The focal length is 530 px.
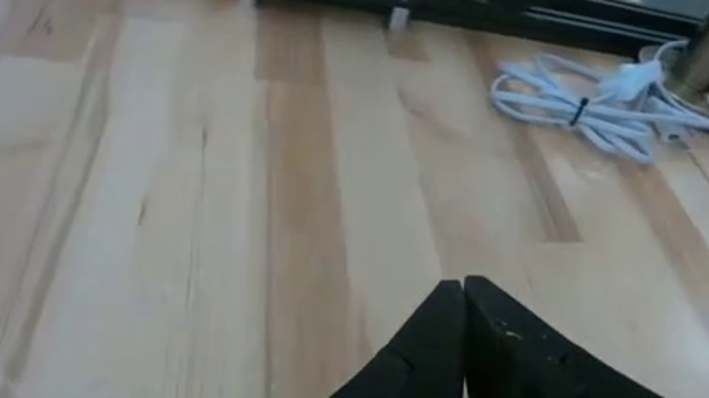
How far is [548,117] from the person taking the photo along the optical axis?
34.6 centimetres

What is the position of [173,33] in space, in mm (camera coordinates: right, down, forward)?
(-107, -99, 335)

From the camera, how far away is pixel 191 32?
13.38 inches

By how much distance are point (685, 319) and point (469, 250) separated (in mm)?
118

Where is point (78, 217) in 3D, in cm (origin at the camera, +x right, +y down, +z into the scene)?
(-11.2, 0.8, 23.2)

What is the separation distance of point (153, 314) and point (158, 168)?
0.257ft

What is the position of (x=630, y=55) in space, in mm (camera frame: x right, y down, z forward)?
(244, -128, 447)

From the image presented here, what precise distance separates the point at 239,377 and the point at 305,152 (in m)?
0.13

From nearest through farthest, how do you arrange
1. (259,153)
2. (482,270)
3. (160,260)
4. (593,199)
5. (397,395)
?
(397,395) → (160,260) → (482,270) → (259,153) → (593,199)

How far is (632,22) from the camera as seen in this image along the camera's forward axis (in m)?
0.47

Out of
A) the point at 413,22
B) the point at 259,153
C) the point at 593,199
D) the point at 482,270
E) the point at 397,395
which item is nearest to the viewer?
the point at 397,395

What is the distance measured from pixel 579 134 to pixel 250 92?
215 mm

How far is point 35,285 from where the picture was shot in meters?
0.21

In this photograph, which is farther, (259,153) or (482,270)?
(259,153)

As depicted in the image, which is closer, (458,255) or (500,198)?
(458,255)

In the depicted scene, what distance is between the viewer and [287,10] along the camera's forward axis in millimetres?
380

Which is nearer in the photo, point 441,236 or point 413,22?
point 441,236

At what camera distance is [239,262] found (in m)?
0.23

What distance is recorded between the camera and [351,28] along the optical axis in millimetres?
381

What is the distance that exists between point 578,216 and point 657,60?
0.20 meters

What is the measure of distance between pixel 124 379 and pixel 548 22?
39.1 cm

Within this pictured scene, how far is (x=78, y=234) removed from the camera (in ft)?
0.74

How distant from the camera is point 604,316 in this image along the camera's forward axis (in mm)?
245
